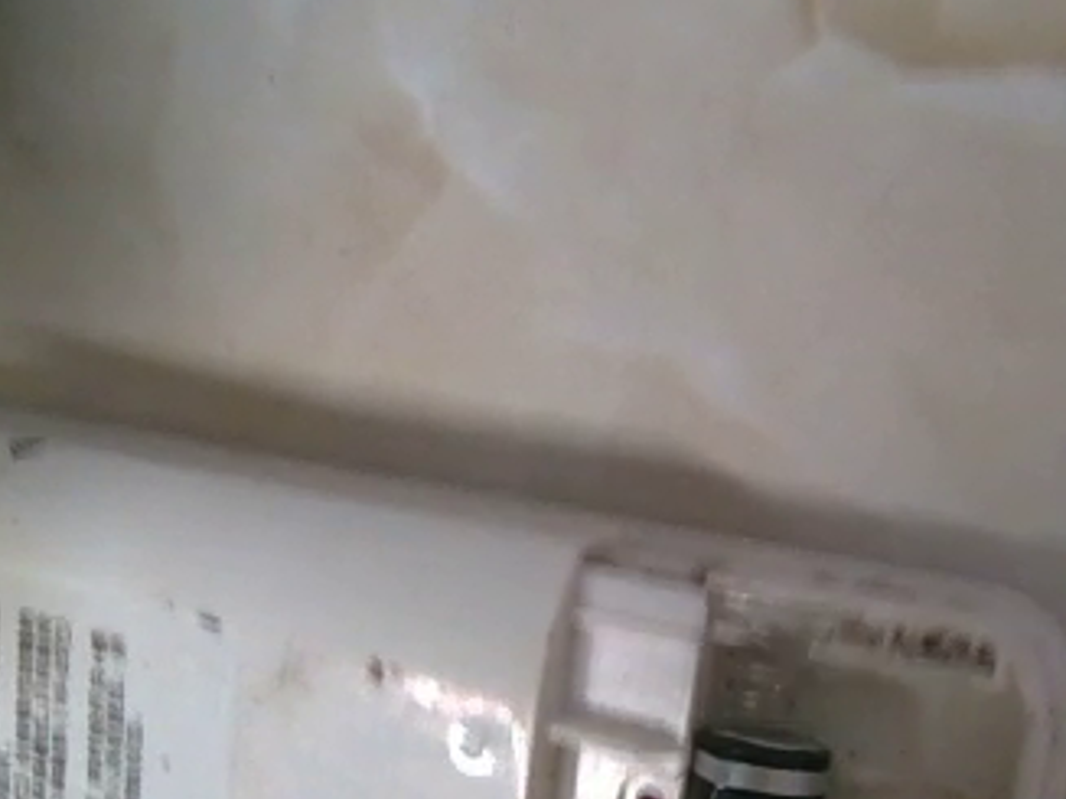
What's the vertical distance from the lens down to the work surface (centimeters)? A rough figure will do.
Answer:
about 10 cm
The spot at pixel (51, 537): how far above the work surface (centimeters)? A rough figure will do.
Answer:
about 2 cm
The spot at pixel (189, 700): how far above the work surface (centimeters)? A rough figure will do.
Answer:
about 2 cm
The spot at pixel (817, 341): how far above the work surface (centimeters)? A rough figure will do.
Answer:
about 0 cm
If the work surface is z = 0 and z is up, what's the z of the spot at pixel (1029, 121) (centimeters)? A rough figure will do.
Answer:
about 0 cm
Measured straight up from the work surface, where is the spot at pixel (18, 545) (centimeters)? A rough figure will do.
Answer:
about 2 cm
